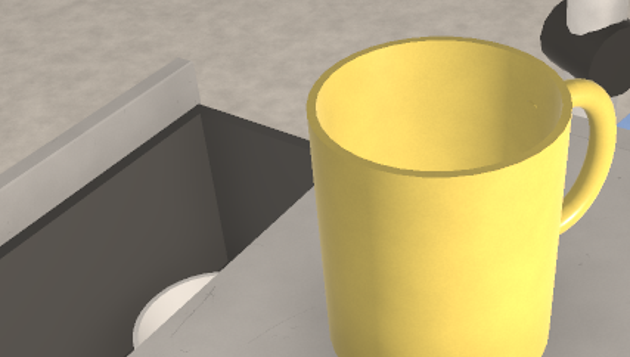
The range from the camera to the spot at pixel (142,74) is 265.8 centimeters.
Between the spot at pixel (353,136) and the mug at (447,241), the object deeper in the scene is the spot at pixel (353,136).
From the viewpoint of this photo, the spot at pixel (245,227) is 61.2 centimeters away.
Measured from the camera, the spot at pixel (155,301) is 57.1 centimeters away.
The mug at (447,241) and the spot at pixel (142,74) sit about 245.3 centimeters from each other.
